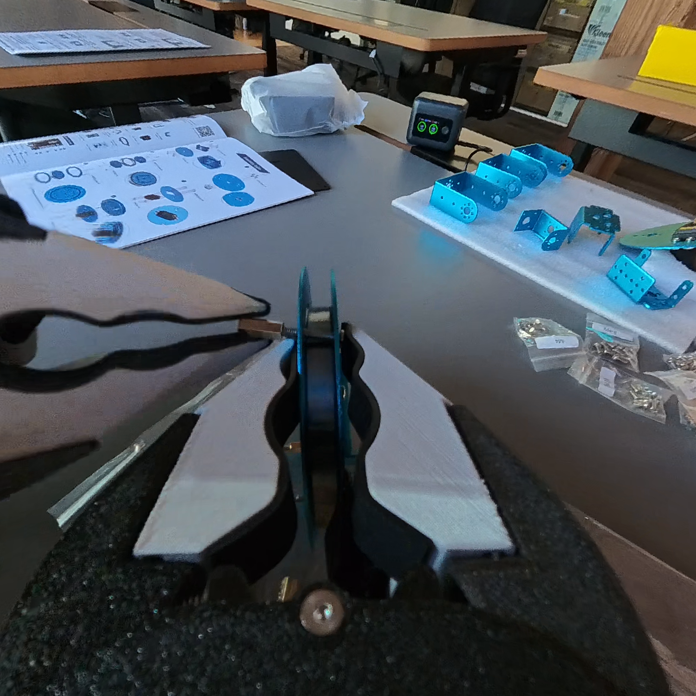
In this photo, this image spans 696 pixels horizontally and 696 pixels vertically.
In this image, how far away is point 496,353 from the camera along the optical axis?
29.5 centimetres

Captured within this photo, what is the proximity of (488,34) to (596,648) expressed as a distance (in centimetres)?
201.1

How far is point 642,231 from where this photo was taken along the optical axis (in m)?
0.44

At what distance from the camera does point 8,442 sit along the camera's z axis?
10.0 centimetres

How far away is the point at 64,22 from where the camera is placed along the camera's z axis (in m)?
1.07

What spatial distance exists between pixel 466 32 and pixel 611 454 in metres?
1.85

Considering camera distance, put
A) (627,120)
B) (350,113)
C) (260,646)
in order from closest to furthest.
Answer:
(260,646)
(350,113)
(627,120)

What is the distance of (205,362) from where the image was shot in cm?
12.1

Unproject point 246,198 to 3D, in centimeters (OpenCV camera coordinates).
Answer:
(-11.8, -16.7, 43.2)

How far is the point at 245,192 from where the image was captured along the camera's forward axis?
44.2 cm

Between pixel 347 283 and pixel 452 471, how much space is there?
27.8 cm

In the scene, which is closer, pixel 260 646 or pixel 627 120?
pixel 260 646

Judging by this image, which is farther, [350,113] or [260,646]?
[350,113]

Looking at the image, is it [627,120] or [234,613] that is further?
[627,120]

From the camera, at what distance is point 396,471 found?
0.08 m

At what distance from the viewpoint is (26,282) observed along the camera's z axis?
3.77 inches

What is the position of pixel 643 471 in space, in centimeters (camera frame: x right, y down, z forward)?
(17.8, 7.6, 23.2)

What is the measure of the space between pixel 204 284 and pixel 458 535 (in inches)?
3.98

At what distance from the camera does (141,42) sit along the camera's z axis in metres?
0.95

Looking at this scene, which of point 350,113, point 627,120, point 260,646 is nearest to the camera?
point 260,646

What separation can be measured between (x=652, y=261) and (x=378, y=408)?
16.04 inches

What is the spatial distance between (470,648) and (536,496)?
0.04 metres

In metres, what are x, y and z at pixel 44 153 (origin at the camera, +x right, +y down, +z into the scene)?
(-0.370, -0.234, 0.449)
